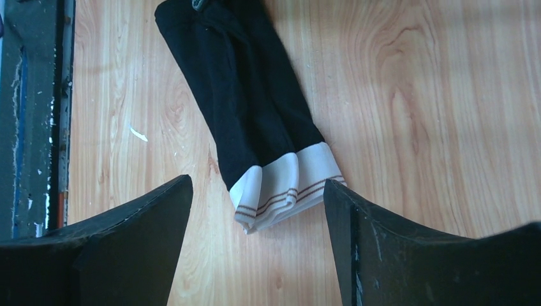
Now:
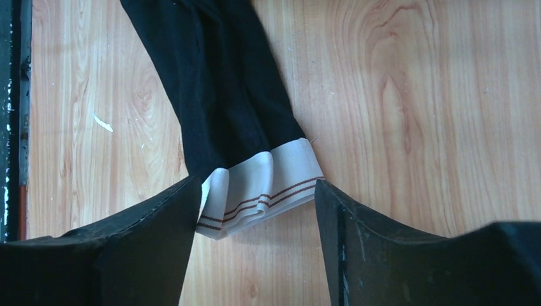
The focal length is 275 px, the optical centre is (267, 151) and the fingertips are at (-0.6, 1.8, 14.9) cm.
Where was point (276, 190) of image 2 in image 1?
[301, 186]
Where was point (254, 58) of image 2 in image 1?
[278, 74]
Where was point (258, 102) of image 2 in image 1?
[282, 112]
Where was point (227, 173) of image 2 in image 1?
[260, 171]
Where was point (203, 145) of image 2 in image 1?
[236, 148]
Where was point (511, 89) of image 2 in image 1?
[505, 96]
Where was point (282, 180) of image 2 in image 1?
[307, 178]
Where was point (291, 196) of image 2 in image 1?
[314, 192]
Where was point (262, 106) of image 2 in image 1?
[286, 115]
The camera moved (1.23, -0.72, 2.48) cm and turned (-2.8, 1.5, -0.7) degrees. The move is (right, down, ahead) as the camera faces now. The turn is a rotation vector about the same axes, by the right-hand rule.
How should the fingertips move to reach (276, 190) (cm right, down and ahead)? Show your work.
In image 1: (301, 186)
Lens distortion: small
Without the rotation = (301, 186) rotated by (2.8, -1.5, 0.7) degrees = (293, 173)
Disparity in x = 293 - 276 = 17 px
Pixels from centre = 293 - 267 = 26 px
Depth = (focal length * move right - pixels from centre * move ahead) / disparity = (275 * 1.23 - 26 * 2.48) / 17 = (338.25 - 64.48) / 17 = 273.77 / 17 = 16.1 cm
Right of the camera = (x - centre x) * depth / focal length = (276 - 267) * 16.1 / 275 = 0.5 cm
Down from the camera = (y - centre y) * depth / focal length = (190 - 151) * 16.1 / 275 = 2.3 cm
Offset = (right, down, depth) - fingertips = (0.5, 2.3, 16.1) - (-0.6, 1.8, 14.9) = (1.1, 0.5, 1.2) cm
Between the fingers? maybe
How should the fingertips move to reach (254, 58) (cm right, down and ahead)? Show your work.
In image 1: (278, 74)
Lens distortion: small
Without the rotation = (278, 74) rotated by (2.8, -1.5, 0.7) degrees = (272, 59)
Disparity in x = 272 - 254 = 18 px
Pixels from centre = 272 - 267 = 5 px
Depth = (focal length * move right - pixels from centre * move ahead) / disparity = (275 * 1.23 - 5 * 2.48) / 18 = (338.25 - 12.4) / 18 = 325.85 / 18 = 18.1 cm
Right of the camera = (x - centre x) * depth / focal length = (254 - 267) * 18.1 / 275 = -0.9 cm
Down from the camera = (y - centre y) * depth / focal length = (58 - 151) * 18.1 / 275 = -6.1 cm
Offset = (right, down, depth) - fingertips = (-0.9, -6.1, 18.1) - (-0.6, 1.8, 14.9) = (-0.3, -7.9, 3.2) cm
Between the fingers? no
